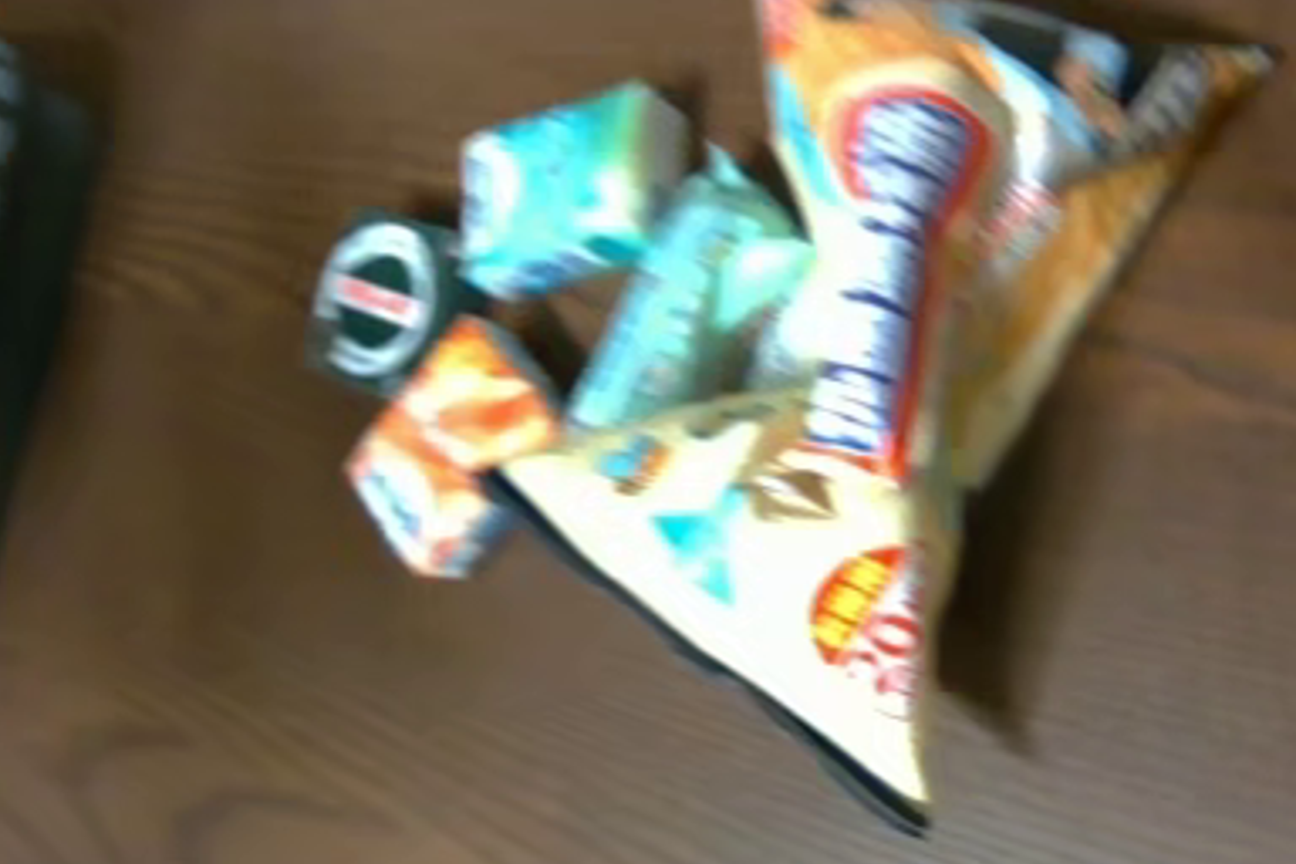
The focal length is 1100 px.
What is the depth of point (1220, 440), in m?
0.265
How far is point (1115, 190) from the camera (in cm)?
25.6
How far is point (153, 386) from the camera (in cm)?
49.8
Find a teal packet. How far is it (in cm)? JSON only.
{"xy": [572, 170], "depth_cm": 34.0}
